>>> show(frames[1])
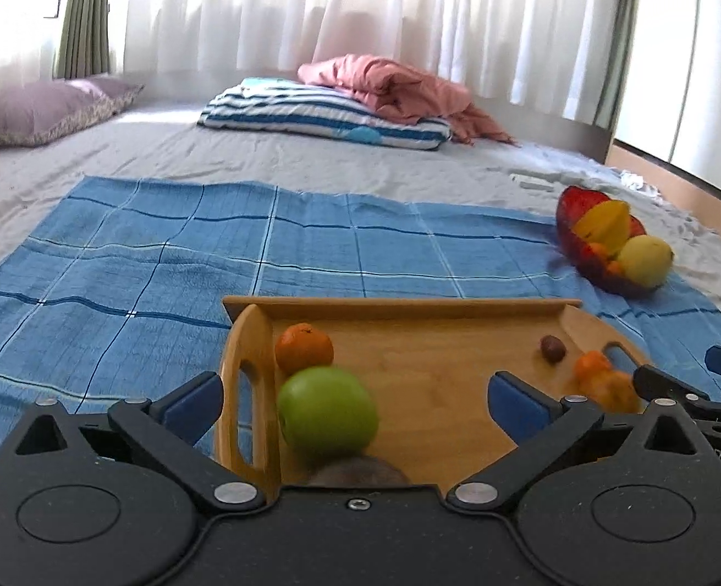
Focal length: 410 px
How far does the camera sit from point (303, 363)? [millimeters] 277 mm
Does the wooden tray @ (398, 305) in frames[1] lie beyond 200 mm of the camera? yes
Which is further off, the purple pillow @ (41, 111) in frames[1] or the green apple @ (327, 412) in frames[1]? the purple pillow
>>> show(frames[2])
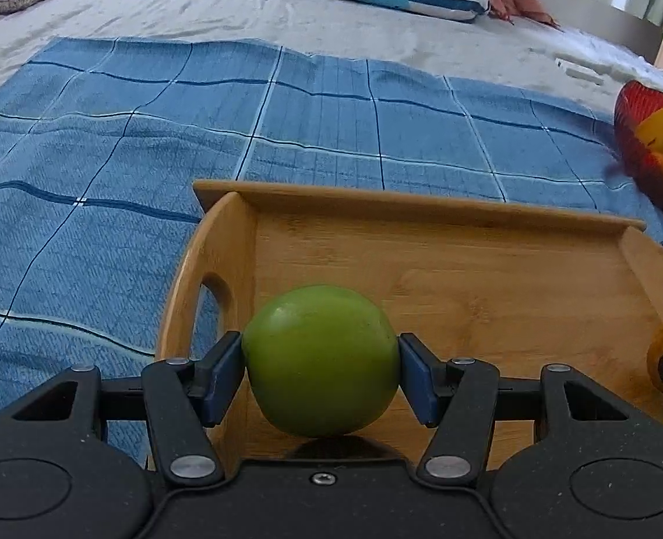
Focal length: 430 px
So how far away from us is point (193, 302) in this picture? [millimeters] 188 mm
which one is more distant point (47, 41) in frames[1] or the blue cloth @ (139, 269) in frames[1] point (47, 41) in frames[1]
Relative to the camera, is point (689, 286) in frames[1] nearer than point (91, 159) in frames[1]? yes
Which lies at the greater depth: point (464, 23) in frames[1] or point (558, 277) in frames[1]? point (464, 23) in frames[1]
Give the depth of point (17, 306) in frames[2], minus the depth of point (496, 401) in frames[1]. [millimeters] 70 mm
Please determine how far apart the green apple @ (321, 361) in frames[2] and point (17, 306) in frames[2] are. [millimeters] 189 mm
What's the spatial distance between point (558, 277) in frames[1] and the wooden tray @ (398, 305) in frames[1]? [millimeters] 271 mm
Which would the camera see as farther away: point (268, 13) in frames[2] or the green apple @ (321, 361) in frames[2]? point (268, 13) in frames[2]
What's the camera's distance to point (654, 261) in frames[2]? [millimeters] 286 mm
